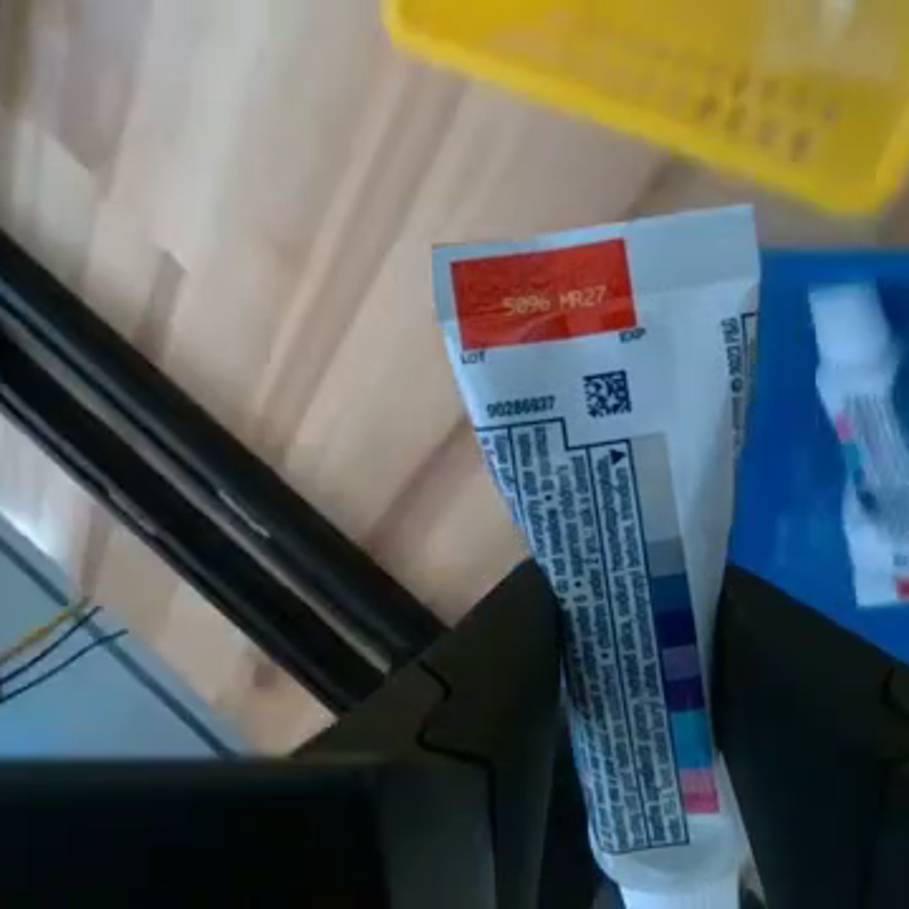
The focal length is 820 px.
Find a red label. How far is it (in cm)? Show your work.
Pixel: (549, 294)
Endpoints: (459, 308), (629, 284)
Size in pixels = √((629 − 459)² + (308 − 284)²) = 172 px
Actual size ≈ 1.8 cm
Distance = focal length × actual size / size in pixels = 820 × 1.8 / 172 = 8.6 cm
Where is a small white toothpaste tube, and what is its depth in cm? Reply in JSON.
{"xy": [599, 314], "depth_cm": 8.7}
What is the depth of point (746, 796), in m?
0.09
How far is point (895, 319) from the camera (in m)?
0.20
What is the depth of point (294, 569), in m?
0.34
